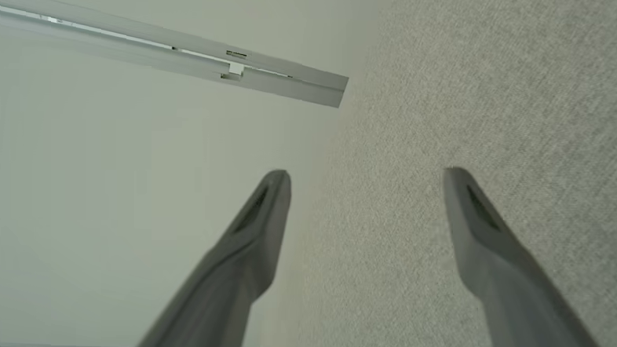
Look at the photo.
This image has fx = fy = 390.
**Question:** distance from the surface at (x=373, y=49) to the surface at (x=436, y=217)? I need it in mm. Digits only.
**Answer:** 203

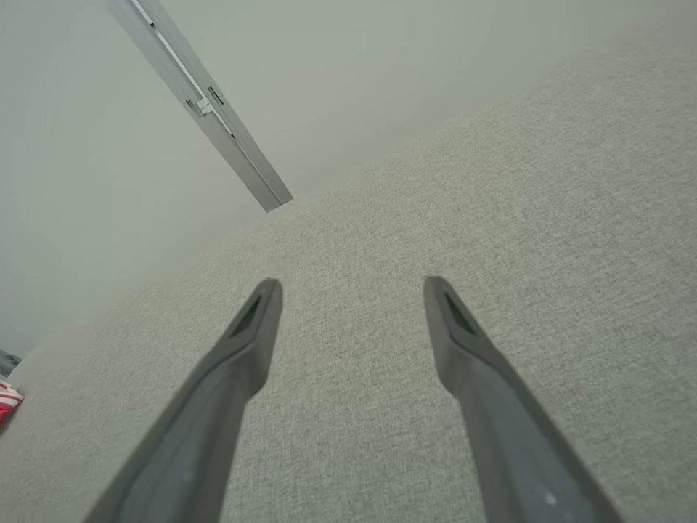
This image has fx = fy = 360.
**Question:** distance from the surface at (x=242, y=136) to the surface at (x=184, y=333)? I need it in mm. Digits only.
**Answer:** 497

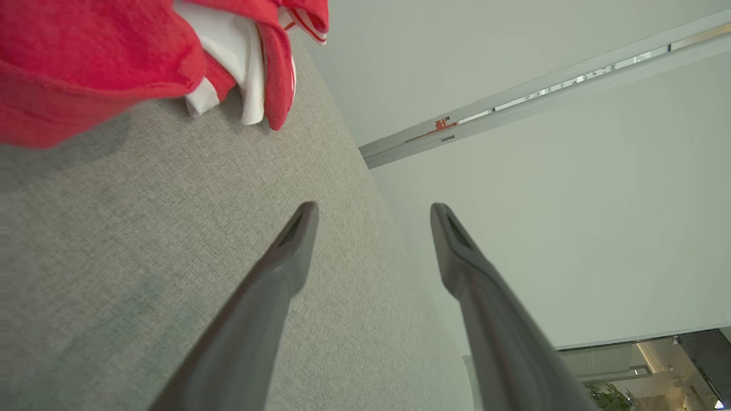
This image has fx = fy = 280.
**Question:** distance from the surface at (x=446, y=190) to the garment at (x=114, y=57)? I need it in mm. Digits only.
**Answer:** 780

